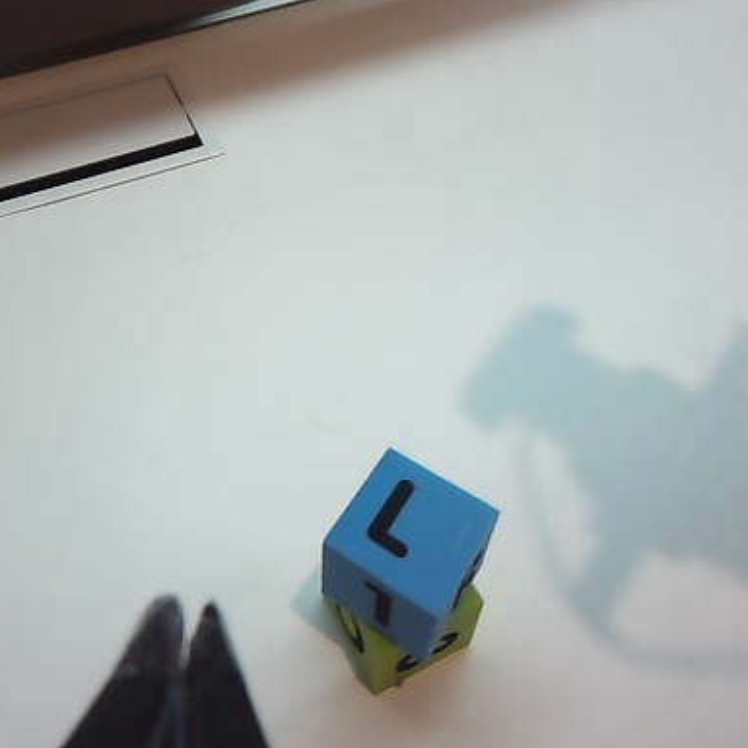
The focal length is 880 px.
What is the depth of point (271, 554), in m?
0.438
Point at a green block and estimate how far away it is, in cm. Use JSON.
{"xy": [381, 661], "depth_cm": 36.8}
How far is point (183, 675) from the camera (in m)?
0.096
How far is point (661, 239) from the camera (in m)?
0.565
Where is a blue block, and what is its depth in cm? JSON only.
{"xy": [407, 544], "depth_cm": 33.6}
